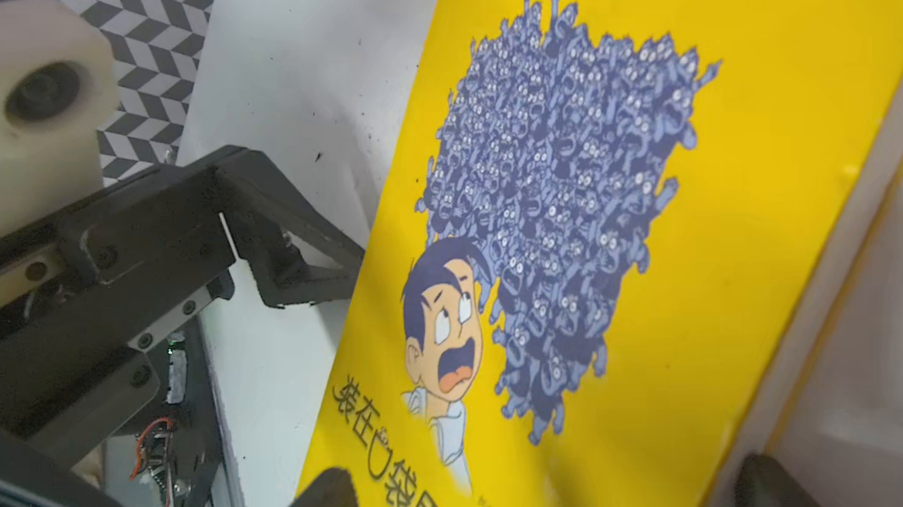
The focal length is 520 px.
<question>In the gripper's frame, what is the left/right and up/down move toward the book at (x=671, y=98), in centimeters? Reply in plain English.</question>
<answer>The in-plane displacement from the gripper axis to the book at (x=671, y=98) amounts to 3.2cm right and 5.9cm up.</answer>
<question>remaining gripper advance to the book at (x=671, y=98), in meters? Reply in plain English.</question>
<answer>Ignoring sideways offset, the book at (x=671, y=98) is ahead of the fingertips along the tool axis by 0.034m.</answer>
